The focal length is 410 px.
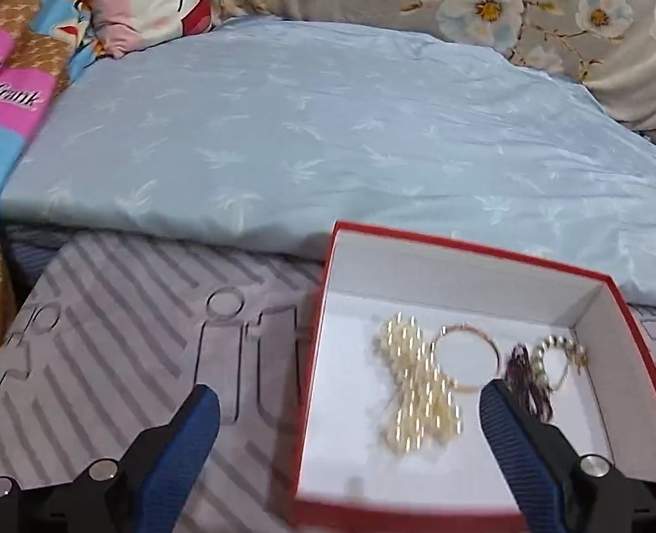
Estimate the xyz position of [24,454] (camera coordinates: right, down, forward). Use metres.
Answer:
(-0.181, 0.109, 0.170)

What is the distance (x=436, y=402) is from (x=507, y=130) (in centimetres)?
50.7

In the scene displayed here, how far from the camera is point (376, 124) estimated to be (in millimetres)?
482

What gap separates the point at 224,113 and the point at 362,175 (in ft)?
0.64

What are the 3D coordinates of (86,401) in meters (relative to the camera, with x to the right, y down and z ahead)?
(-0.149, 0.082, 0.207)

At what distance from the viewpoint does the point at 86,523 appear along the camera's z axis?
5.3cm

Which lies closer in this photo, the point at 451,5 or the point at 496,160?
the point at 496,160

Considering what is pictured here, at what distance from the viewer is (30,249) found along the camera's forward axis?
32.3cm

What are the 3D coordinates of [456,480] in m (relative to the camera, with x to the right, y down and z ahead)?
(0.075, 0.126, 0.206)

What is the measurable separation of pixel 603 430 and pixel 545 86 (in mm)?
885

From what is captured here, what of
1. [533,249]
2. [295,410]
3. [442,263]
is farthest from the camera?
[533,249]

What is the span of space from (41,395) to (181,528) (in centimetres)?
12.5

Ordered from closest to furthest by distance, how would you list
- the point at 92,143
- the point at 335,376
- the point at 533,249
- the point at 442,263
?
1. the point at 335,376
2. the point at 442,263
3. the point at 533,249
4. the point at 92,143

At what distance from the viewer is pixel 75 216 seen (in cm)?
30.2

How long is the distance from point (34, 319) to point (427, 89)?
2.206ft

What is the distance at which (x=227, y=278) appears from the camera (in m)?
0.30

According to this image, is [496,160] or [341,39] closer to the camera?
[496,160]

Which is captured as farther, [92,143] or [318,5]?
[318,5]

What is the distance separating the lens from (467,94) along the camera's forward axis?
2.237 feet

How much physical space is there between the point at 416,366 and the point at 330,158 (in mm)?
236

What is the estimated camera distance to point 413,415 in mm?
219

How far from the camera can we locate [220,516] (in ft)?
0.58

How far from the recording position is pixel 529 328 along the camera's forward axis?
11.97 inches
